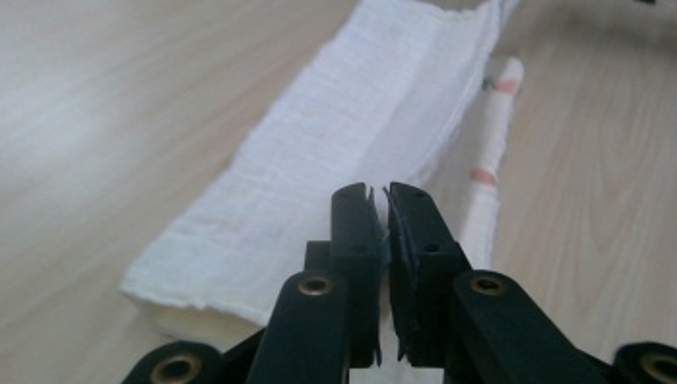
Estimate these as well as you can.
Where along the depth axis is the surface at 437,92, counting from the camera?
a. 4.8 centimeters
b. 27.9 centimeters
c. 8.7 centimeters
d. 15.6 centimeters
b
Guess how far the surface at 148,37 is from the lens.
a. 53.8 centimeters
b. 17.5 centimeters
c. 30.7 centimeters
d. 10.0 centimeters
c
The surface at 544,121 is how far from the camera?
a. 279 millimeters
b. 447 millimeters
a
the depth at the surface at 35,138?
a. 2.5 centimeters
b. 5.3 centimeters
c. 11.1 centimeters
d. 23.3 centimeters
d
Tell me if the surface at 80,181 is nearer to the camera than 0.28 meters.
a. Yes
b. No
a
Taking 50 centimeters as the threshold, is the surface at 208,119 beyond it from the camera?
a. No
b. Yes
a
